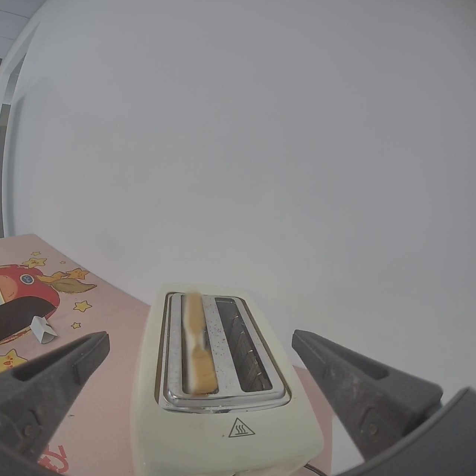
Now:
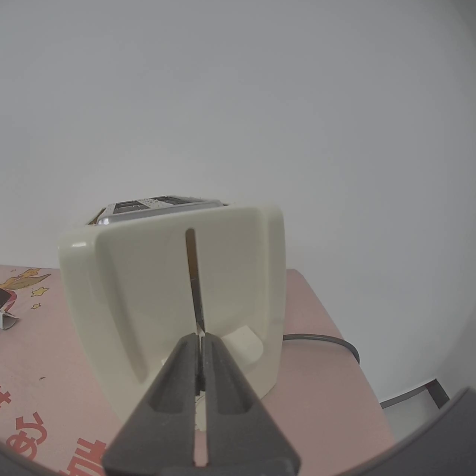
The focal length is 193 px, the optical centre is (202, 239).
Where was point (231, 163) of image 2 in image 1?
[308, 267]
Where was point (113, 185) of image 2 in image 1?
[180, 239]
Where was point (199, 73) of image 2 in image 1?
[306, 152]
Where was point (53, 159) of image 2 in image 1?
[127, 184]
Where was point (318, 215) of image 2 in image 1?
[370, 340]
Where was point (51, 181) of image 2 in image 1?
[120, 204]
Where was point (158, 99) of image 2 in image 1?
[252, 168]
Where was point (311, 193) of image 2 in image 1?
[373, 319]
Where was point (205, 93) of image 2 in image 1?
[307, 179]
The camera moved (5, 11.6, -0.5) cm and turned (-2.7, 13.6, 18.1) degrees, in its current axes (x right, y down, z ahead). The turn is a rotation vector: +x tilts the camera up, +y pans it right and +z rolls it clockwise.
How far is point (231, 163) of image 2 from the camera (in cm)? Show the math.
In image 1: (308, 267)
Lens distortion: too large to triangulate
Depth ≈ 31.4 cm
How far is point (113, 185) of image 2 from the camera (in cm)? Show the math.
In image 1: (180, 239)
Lens distortion: too large to triangulate
Depth ≈ 35.4 cm
